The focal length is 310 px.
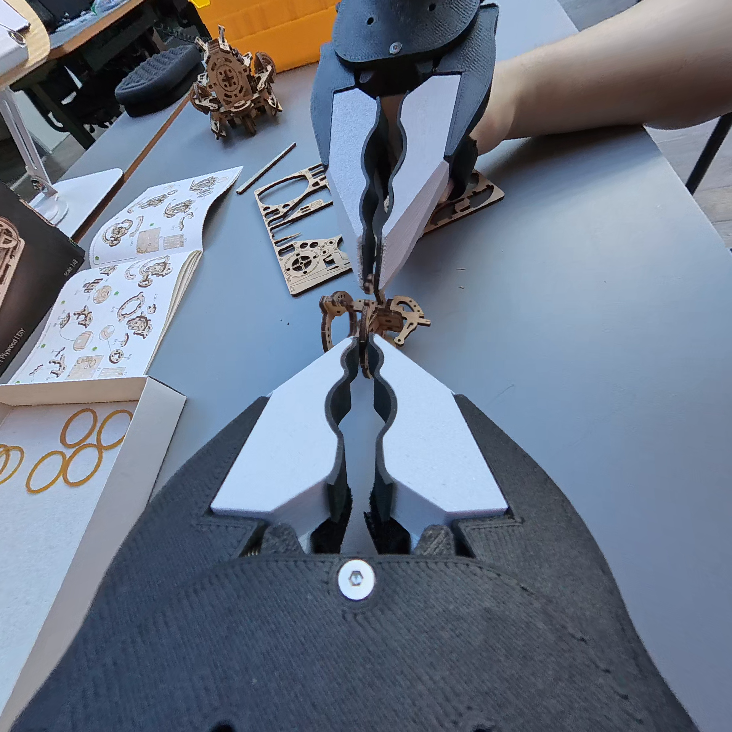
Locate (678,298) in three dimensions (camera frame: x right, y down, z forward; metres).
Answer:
(0.168, -0.036, 0.166)

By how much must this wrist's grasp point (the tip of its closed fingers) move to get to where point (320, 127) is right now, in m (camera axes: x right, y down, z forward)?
(-0.023, -0.111, 0.009)

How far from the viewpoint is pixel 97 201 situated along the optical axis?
0.41m

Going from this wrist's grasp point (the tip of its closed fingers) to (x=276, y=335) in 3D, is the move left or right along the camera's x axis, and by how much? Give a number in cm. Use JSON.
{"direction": "left", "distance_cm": 6.4}

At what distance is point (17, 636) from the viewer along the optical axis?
158 mm

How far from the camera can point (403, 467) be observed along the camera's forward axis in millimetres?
73

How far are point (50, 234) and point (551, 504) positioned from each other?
46.7cm

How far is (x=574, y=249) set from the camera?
0.20 metres

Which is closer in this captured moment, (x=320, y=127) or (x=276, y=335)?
(x=320, y=127)

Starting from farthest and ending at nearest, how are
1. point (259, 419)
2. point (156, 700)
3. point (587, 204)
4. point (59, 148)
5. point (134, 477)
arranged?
point (59, 148)
point (587, 204)
point (134, 477)
point (259, 419)
point (156, 700)

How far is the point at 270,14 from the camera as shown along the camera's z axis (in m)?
0.44

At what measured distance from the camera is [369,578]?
0.168ft

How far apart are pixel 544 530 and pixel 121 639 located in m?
0.07

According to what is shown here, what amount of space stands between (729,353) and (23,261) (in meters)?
0.53

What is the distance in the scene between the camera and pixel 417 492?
6.7 cm

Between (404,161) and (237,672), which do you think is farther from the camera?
(404,161)

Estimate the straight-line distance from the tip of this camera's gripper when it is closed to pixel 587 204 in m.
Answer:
0.19

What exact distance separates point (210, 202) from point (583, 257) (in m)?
0.34

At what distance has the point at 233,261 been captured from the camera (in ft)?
0.92

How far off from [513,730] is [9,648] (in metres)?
0.25

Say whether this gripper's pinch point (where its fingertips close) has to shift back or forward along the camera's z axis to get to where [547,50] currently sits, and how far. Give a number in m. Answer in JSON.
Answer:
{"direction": "forward", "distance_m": 0.060}

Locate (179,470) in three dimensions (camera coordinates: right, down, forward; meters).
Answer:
(-0.044, 0.025, 0.073)

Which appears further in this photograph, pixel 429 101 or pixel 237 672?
pixel 429 101

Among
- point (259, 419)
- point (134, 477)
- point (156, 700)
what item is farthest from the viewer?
point (134, 477)

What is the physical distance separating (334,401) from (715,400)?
17.3 centimetres

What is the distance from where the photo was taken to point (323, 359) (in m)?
0.11

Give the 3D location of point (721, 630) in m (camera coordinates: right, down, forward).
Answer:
(0.121, 0.090, 0.105)
